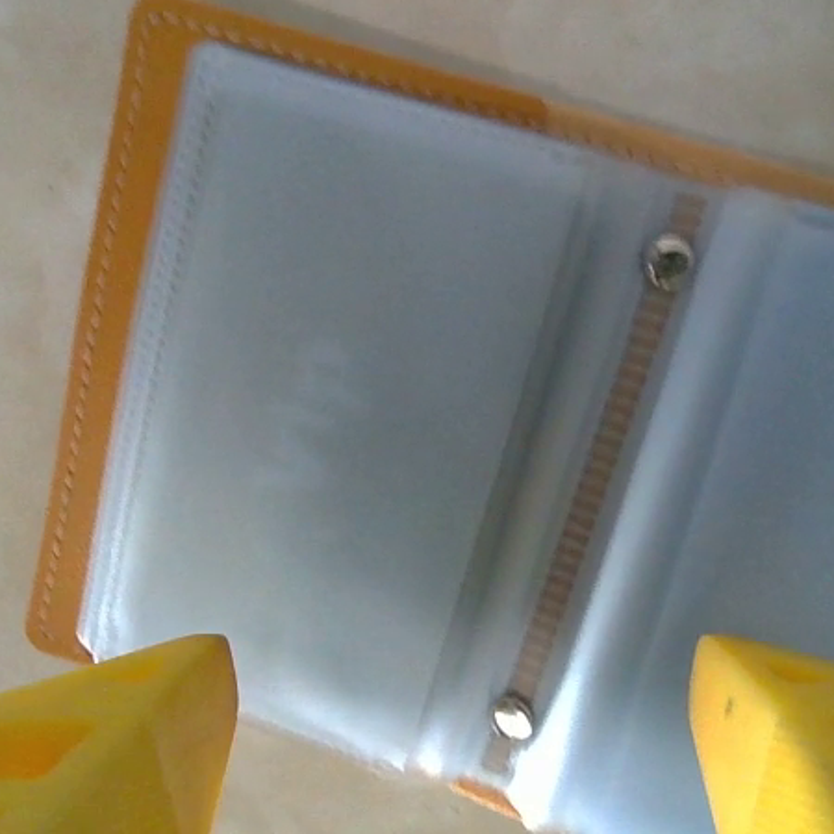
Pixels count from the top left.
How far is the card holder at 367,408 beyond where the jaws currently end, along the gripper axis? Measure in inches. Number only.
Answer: 0.9
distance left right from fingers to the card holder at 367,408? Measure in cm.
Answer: 1.3 to the left
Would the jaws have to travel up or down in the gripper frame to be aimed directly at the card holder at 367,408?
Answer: up
